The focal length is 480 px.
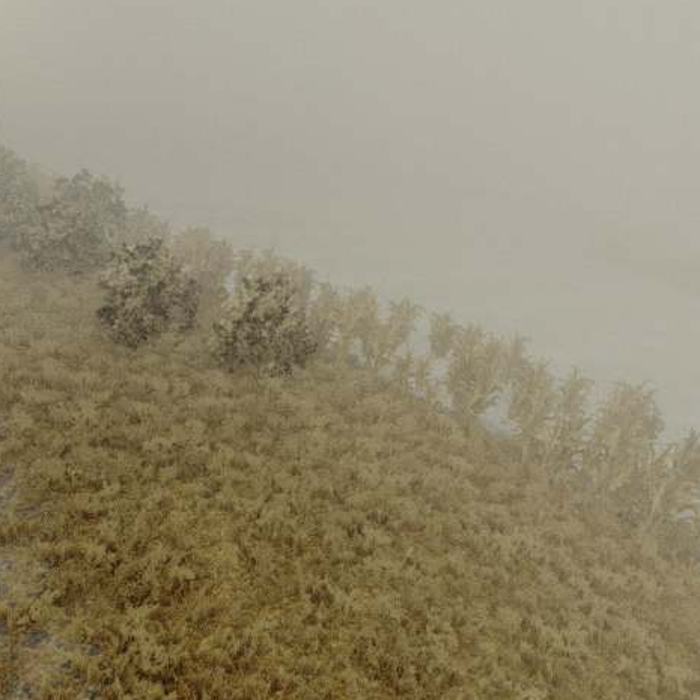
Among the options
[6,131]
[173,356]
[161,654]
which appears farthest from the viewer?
[6,131]

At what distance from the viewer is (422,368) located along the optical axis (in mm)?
14626

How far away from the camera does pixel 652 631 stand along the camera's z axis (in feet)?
26.8

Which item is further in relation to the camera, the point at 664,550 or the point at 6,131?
the point at 6,131

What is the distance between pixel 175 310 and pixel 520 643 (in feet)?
44.9

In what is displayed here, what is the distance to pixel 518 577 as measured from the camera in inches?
332

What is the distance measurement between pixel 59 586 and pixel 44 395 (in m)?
5.29

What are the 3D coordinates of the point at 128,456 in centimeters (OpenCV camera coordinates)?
(-431, 207, 920)

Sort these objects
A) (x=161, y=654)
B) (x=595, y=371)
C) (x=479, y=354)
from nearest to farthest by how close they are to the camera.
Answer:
1. (x=161, y=654)
2. (x=479, y=354)
3. (x=595, y=371)

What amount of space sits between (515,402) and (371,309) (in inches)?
235

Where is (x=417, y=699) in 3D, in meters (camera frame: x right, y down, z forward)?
(0.84, 4.39, 6.17)

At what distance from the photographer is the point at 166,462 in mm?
9536

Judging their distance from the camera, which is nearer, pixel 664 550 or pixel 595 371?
pixel 664 550

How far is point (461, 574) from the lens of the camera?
848 centimetres

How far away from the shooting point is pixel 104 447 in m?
9.62

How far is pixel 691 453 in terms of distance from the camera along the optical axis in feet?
38.6

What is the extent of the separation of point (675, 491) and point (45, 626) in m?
10.9

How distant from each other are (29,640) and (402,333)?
12.9 meters

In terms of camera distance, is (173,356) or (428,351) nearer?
(173,356)

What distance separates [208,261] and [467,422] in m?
12.3

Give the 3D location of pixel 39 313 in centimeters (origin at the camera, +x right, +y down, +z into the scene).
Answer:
(-943, -110, 1420)

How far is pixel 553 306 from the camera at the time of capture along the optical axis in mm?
26985
